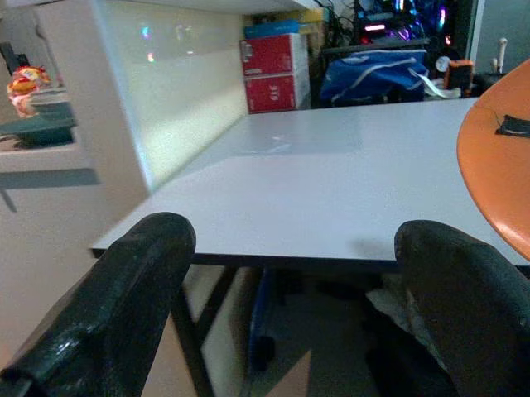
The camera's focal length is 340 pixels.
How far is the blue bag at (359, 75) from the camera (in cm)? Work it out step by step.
True size ≈ 29.2 cm
Opposite edges: (323, 80), (425, 68)
Size in the image = √((425 − 323)² + (80 − 68)²) = 103 px
Distance from the camera = focal length × true size ÷ size in the image = 340 × 29.2 ÷ 103 = 96.4 cm
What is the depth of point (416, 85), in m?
0.948
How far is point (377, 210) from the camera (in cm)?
39.2
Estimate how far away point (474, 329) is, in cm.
6.8
